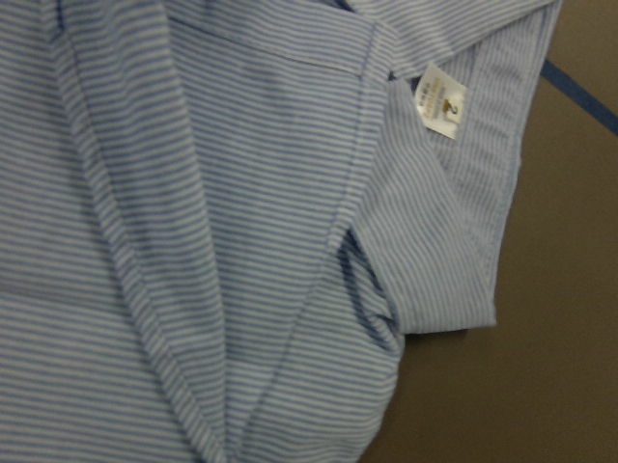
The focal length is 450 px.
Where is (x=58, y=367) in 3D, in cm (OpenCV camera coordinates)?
(-7.3, 4.0, 12.9)

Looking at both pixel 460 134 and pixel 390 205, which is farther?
pixel 460 134

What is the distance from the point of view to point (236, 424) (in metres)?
0.143

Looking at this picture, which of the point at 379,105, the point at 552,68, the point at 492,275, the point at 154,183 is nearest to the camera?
the point at 154,183

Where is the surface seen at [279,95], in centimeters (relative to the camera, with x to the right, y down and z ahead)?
(-1.1, -4.7, 15.6)

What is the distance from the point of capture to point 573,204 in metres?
0.219

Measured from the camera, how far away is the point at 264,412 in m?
0.147

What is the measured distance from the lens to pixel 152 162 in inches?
5.44

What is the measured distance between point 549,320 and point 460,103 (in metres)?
0.109

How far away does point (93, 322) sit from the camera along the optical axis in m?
0.134

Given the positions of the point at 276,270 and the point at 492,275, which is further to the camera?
the point at 492,275

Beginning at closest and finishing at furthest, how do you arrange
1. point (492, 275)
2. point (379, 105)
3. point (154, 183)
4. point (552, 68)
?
1. point (154, 183)
2. point (379, 105)
3. point (492, 275)
4. point (552, 68)

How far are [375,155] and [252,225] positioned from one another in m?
0.058

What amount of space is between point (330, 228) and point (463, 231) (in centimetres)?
5.9

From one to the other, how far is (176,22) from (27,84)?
5.1cm

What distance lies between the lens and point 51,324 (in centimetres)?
13.0

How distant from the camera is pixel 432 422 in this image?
0.594 feet

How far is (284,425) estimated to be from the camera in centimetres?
14.9

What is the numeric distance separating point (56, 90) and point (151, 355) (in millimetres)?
87

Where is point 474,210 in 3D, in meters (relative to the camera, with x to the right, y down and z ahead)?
(0.071, -0.008, 0.193)

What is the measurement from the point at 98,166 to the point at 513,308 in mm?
178

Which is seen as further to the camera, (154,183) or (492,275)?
(492,275)

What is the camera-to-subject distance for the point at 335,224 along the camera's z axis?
0.509ft
